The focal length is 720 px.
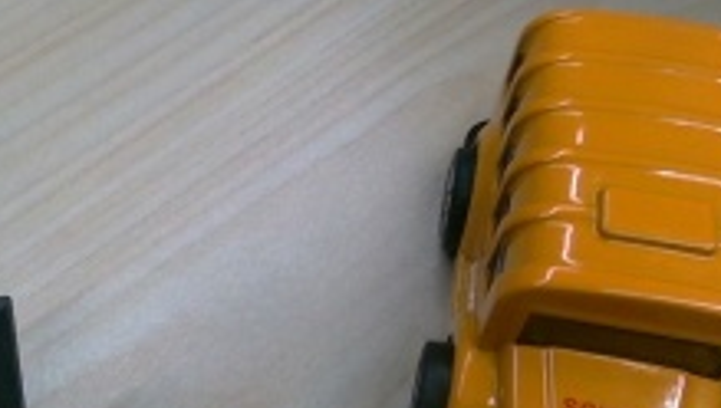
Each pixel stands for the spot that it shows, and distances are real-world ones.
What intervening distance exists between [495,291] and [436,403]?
0.052 feet

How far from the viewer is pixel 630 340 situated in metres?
0.074

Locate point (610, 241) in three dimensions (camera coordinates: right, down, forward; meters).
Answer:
(0.025, 0.004, 0.074)

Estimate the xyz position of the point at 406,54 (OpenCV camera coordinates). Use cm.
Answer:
(0.8, -2.8, 14.0)

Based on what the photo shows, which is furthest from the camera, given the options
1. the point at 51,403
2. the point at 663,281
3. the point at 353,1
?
the point at 353,1

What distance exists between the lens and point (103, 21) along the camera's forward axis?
142mm

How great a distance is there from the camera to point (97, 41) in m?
0.139

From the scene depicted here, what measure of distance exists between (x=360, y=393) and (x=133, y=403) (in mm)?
33

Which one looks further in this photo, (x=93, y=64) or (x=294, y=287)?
(x=93, y=64)

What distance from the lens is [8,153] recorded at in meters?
0.124

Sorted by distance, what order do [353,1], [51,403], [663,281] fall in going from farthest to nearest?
[353,1] > [51,403] > [663,281]

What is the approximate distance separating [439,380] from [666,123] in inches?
1.50

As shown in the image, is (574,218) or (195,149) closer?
(574,218)

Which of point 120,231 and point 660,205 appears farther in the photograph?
point 120,231

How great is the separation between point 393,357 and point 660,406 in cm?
4.2

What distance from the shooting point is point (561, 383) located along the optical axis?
7.5 cm

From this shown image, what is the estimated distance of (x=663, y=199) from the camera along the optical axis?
76 millimetres

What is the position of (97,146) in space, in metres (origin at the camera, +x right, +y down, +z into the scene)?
(-0.047, -0.010, 0.125)

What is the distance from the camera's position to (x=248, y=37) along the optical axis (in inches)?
5.55

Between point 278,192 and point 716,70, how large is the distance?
2.61 inches

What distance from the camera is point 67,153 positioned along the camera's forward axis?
12.4 cm

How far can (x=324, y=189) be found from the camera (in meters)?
0.123
